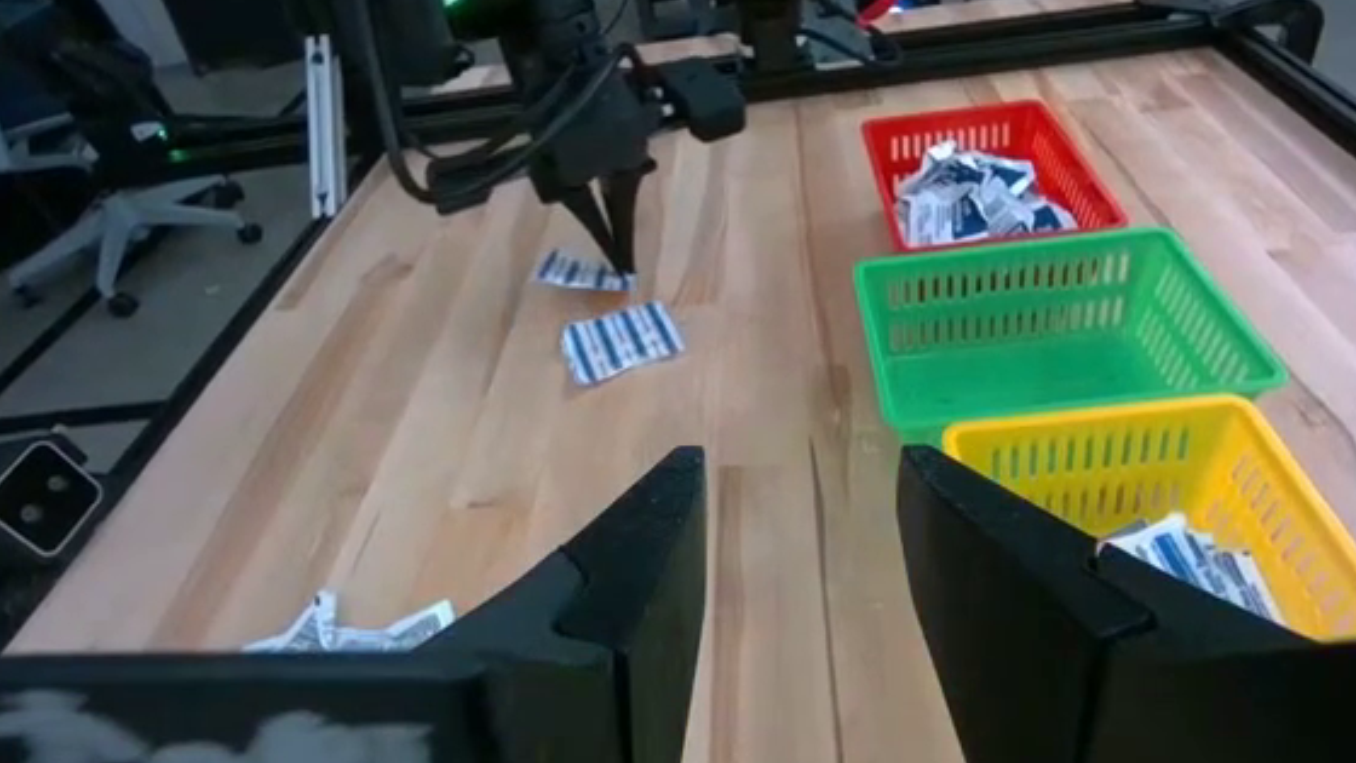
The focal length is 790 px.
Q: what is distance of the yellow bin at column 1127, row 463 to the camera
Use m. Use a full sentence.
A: The yellow bin at column 1127, row 463 is at a depth of 0.301m.
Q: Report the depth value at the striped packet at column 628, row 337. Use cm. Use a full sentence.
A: From where the picture was taken, the striped packet at column 628, row 337 is about 45.4cm away.
